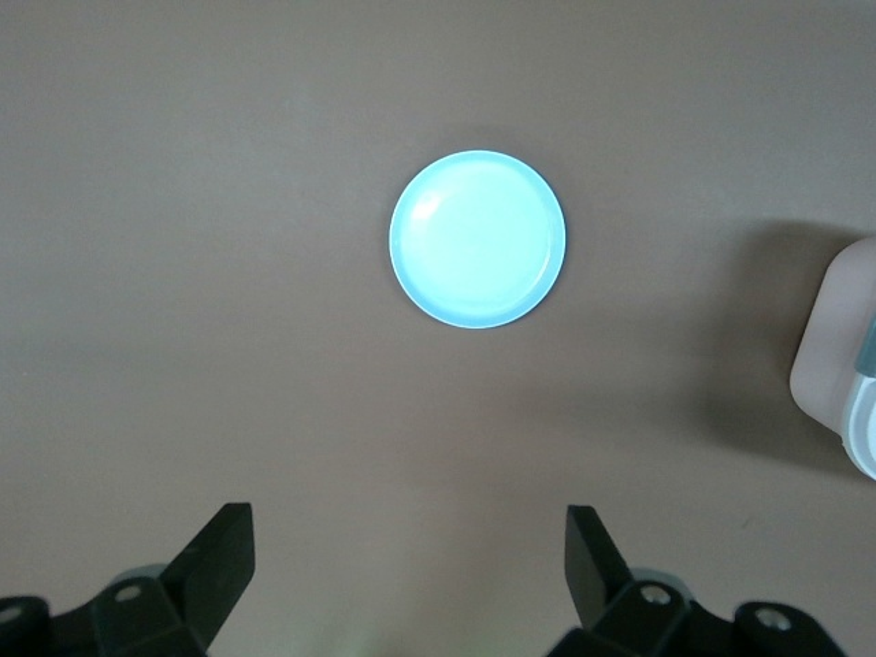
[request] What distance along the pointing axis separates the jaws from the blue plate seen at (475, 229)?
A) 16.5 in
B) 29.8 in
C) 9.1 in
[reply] A) 16.5 in
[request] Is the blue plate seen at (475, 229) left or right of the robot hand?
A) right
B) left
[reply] A) right
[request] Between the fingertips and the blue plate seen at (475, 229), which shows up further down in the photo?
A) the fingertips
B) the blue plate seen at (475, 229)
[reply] A) the fingertips
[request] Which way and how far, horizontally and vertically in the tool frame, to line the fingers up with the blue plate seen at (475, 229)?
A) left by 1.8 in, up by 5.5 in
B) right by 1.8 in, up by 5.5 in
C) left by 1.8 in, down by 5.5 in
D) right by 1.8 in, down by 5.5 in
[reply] B) right by 1.8 in, up by 5.5 in
